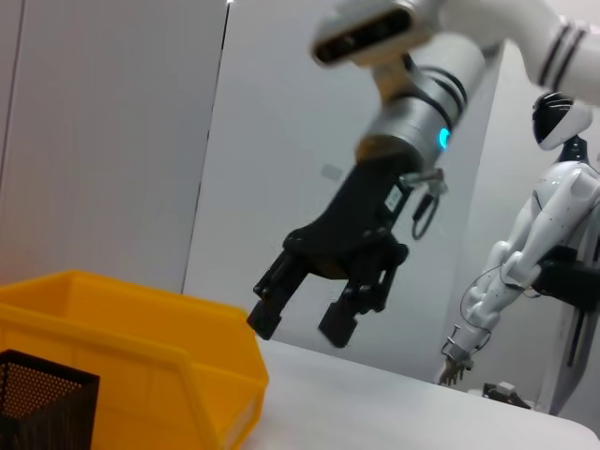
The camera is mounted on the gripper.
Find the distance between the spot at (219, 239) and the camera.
0.88 m.

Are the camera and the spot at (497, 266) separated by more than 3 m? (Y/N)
N.

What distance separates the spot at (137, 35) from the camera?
0.64 m.

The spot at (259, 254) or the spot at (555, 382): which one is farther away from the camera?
The spot at (555, 382).

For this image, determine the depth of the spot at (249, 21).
0.84 m.

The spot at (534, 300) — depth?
2.47 m.

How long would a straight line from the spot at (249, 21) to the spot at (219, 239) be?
0.33 m.

